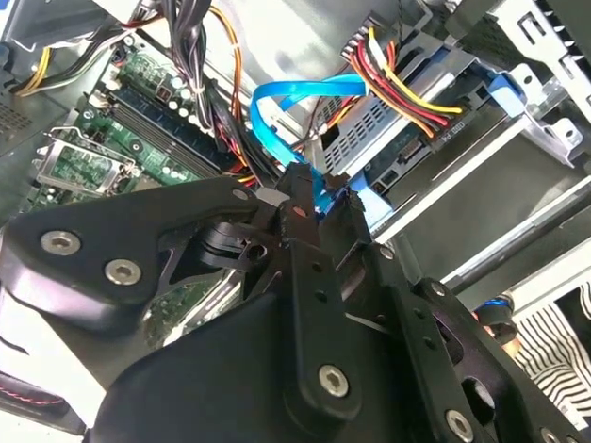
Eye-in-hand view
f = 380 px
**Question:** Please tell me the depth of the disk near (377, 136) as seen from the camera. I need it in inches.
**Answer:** 7.3

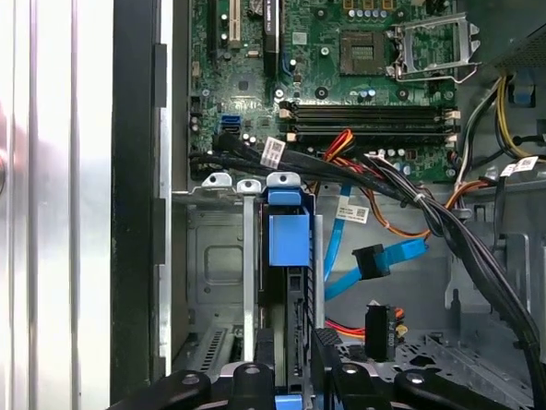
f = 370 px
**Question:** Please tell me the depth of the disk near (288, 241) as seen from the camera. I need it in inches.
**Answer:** 7.4

